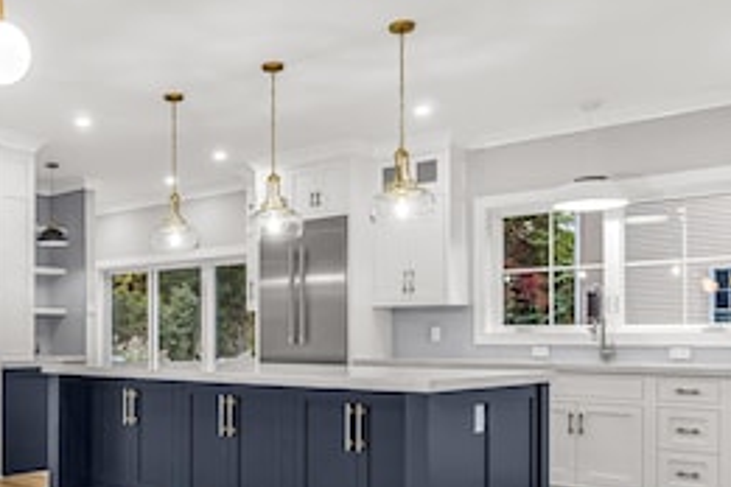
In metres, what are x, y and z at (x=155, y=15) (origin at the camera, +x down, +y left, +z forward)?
(-1.18, 1.12, 4.45)

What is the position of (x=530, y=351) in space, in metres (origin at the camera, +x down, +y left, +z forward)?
(0.86, -1.20, 6.81)

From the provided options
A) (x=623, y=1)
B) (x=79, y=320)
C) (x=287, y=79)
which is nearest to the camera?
(x=623, y=1)

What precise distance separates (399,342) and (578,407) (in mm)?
1724

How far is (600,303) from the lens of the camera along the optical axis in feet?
21.8

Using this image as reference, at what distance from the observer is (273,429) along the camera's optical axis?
4.39 m

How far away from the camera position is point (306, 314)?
24.1 ft

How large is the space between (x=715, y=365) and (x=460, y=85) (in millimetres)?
2499

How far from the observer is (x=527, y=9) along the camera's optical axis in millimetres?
4775

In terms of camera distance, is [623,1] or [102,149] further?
[102,149]

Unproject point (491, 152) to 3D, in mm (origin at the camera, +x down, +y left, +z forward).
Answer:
(-678, -917, 7219)

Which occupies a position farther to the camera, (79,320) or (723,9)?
(79,320)

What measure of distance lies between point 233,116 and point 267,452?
2894mm

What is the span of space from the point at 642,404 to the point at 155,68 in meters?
3.83

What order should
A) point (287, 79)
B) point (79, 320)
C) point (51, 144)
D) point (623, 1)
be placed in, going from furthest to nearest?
point (79, 320) → point (51, 144) → point (287, 79) → point (623, 1)

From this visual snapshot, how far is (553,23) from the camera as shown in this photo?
4984 mm

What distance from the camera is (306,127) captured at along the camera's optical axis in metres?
6.79

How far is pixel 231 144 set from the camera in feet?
23.7

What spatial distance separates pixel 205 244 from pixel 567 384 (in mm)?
3957

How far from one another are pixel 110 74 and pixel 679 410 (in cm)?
419

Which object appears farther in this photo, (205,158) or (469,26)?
(205,158)

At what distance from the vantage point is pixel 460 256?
7107 millimetres

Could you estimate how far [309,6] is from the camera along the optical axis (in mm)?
4513
